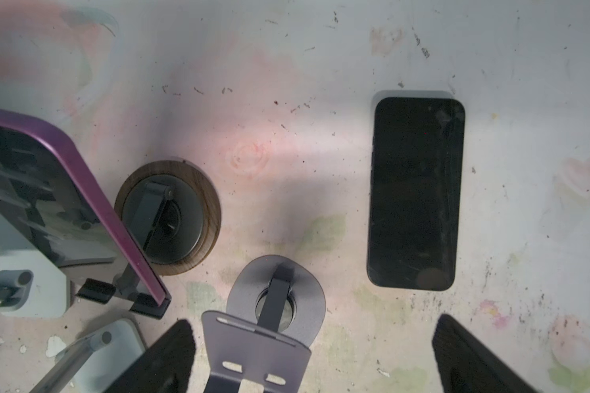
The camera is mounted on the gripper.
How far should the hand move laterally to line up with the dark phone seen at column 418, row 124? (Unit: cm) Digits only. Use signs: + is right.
9.0
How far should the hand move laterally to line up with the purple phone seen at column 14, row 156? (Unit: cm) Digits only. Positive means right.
-12.0
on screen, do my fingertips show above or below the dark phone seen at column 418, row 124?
Below
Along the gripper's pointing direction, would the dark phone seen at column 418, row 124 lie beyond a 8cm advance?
Yep
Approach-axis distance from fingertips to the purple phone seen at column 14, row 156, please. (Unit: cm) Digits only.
3.7
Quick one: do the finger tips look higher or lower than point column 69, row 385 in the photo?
Higher
